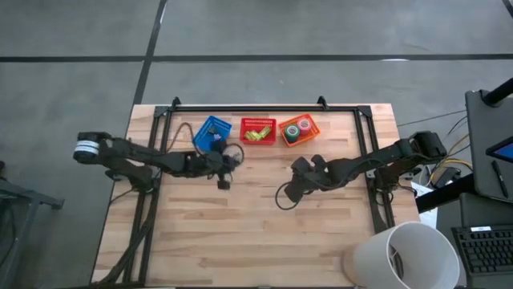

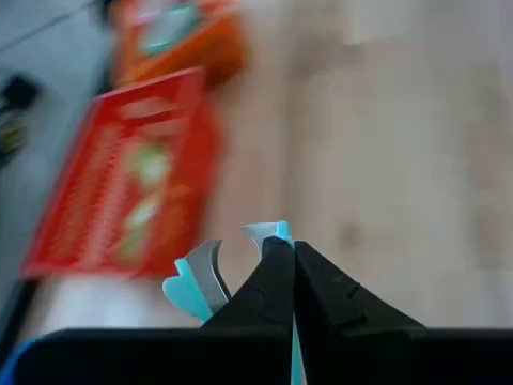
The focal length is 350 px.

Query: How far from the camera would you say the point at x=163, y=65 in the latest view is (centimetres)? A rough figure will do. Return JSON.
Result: {"estimate_cm": 35}
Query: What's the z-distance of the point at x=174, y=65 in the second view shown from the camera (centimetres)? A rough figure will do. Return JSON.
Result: {"estimate_cm": 35}
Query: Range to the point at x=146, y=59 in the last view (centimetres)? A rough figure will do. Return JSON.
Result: {"estimate_cm": 36}
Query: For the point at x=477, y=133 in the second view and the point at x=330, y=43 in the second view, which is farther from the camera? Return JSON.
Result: {"estimate": "point at x=330, y=43 in the second view"}
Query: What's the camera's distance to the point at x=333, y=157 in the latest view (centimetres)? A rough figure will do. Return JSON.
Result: {"estimate_cm": 26}
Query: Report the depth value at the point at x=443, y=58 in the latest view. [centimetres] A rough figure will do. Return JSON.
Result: {"estimate_cm": 26}
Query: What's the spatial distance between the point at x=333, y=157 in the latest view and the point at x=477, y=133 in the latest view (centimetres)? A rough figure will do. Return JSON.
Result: {"estimate_cm": 10}
